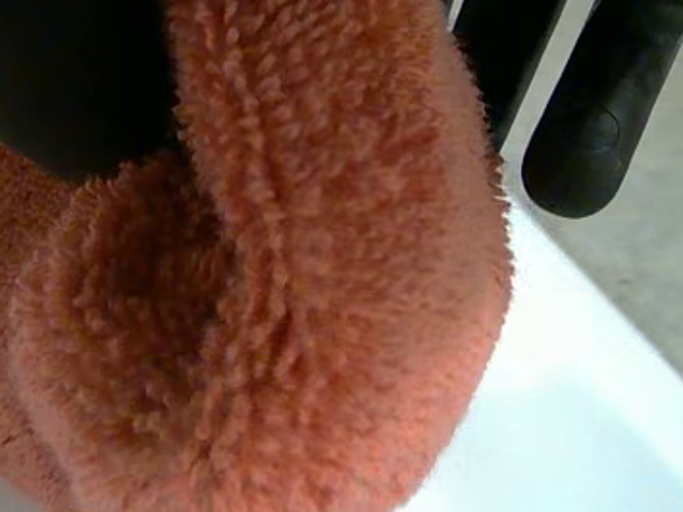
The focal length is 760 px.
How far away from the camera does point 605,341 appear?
50.1 cm

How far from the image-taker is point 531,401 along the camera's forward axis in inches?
13.78

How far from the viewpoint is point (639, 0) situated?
114mm

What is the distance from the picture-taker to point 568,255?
1.946ft

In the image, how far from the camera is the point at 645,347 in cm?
56.3

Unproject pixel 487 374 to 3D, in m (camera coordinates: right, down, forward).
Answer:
(0.064, 0.051, 0.339)

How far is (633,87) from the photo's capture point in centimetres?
11.5

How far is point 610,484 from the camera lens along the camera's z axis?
0.347 metres

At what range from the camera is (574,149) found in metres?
0.115

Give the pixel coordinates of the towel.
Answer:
[289,299]
